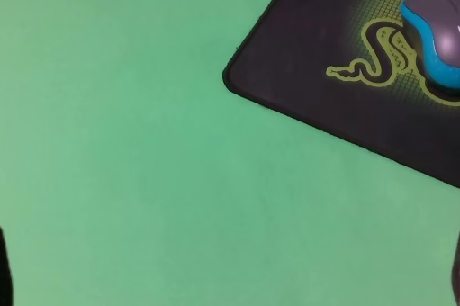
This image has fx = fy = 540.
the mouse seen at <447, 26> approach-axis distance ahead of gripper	29 cm.
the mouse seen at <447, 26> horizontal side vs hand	Right.
